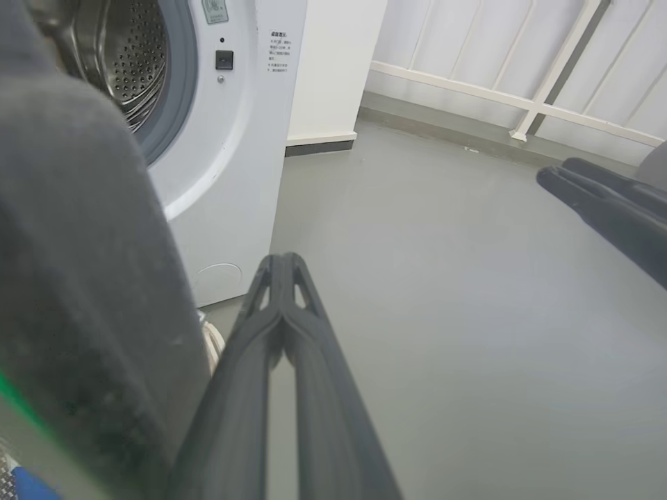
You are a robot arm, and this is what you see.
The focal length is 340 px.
The spot at <587, 248> lies at roughly 1.21 m from the camera.
Between the spot at <467, 98> and the spot at <429, 262>, the more distant from the lens is the spot at <467, 98>.
The camera is separated from the spot at <315, 73> by 1.11 m.
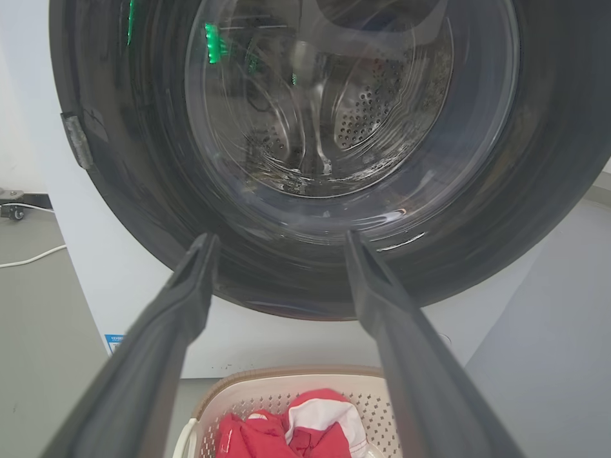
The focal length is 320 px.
The spot at <214, 409> lies at roughly 0.39 m from the camera.
Between the spot at <15, 251> and the spot at <84, 233>, the more distant from the lens is the spot at <15, 251>.
The camera is separated from the spot at <225, 171> by 0.34 m.
